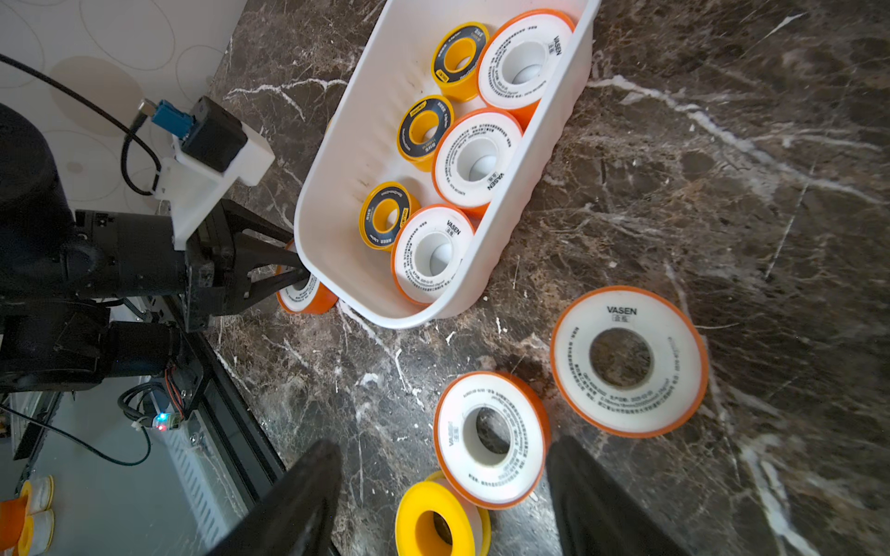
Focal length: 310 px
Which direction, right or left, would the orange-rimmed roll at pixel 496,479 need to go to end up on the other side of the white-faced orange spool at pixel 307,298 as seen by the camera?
Left

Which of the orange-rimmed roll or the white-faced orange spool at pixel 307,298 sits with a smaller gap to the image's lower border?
The orange-rimmed roll

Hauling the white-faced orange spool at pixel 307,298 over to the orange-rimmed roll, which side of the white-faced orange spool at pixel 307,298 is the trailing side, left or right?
Left

